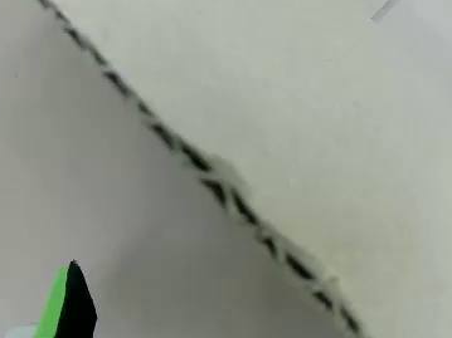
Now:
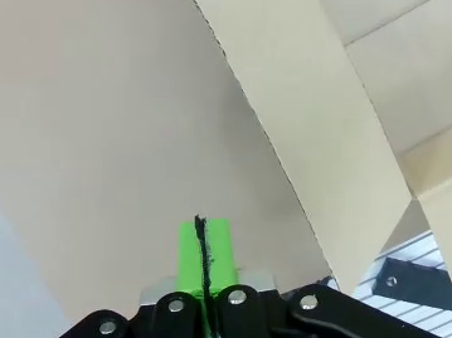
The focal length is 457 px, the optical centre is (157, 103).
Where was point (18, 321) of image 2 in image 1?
out of view
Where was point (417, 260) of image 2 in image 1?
out of view
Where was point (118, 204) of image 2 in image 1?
out of view
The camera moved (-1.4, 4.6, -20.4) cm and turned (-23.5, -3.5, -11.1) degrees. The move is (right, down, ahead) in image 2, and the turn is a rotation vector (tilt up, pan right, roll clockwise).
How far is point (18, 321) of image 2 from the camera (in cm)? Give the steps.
Same point in image 1: out of view, so can't triangulate
Estimated depth ~ 180.2 cm
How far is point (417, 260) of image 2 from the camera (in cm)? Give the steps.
Same point in image 1: out of view, so can't triangulate
Estimated depth ~ 56.8 cm
